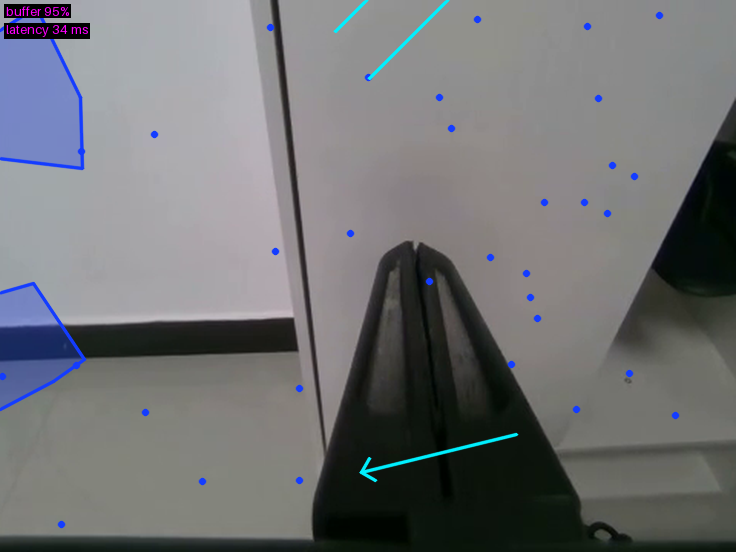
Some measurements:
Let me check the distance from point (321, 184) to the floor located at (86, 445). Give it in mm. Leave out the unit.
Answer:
636
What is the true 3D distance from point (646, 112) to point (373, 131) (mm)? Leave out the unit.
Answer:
156
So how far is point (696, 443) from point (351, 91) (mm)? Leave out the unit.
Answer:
569
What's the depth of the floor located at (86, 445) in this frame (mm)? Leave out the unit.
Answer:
713
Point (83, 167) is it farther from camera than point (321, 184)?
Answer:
Yep.
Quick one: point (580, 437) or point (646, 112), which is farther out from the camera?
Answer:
point (580, 437)
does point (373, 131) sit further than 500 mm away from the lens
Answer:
Nope.
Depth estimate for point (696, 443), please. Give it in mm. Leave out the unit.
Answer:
564
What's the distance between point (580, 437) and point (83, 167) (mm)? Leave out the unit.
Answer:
669
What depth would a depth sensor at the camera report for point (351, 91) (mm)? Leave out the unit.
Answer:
259
